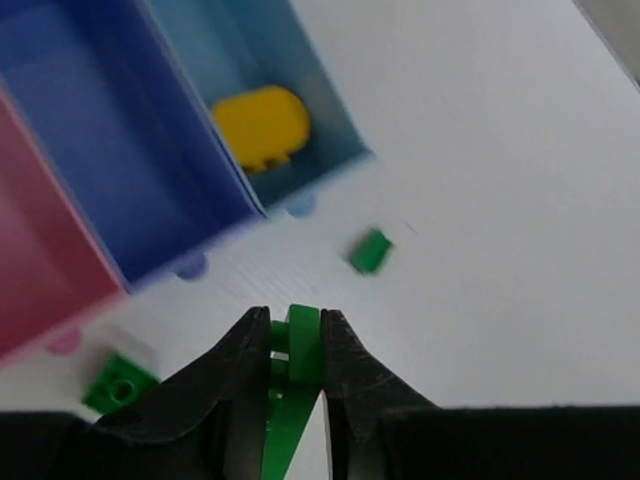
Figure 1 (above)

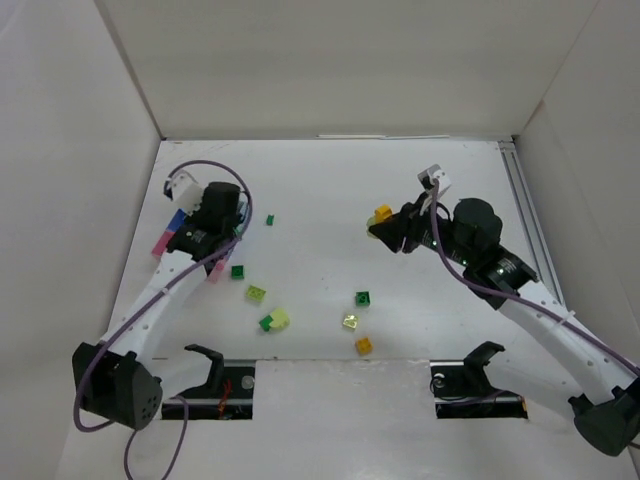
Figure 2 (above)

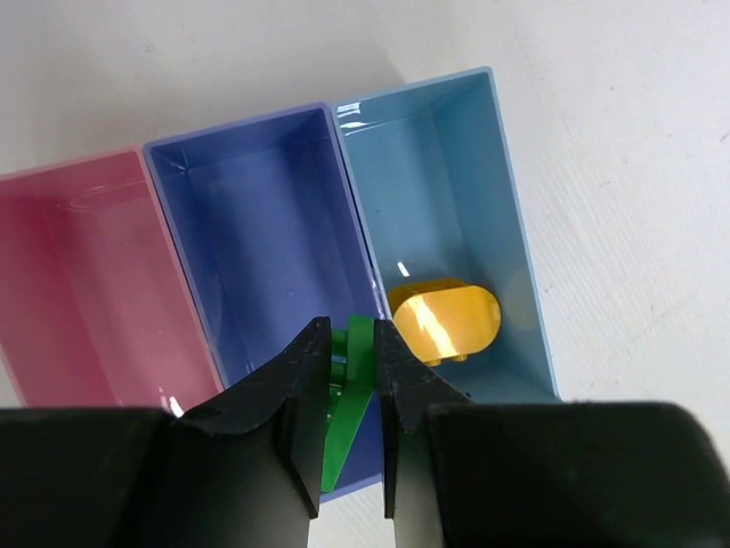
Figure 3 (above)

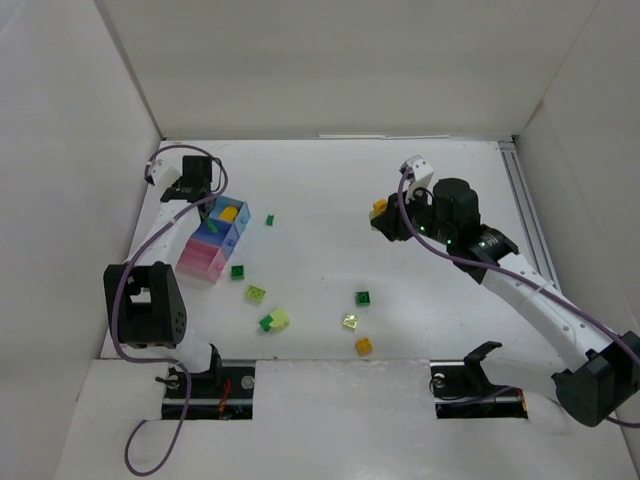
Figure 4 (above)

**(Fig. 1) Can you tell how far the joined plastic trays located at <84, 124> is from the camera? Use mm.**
299 mm

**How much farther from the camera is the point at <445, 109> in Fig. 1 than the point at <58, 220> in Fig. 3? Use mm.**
181 mm

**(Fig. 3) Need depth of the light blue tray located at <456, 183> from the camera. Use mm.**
255 mm

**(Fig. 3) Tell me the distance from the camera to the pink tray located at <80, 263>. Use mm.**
230 mm

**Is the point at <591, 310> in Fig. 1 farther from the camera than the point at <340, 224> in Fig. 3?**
yes

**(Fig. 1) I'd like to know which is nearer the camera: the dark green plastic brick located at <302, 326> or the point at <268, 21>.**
the dark green plastic brick located at <302, 326>

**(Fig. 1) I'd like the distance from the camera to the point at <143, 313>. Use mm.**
304 mm

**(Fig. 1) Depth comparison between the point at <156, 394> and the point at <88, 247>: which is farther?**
the point at <88, 247>

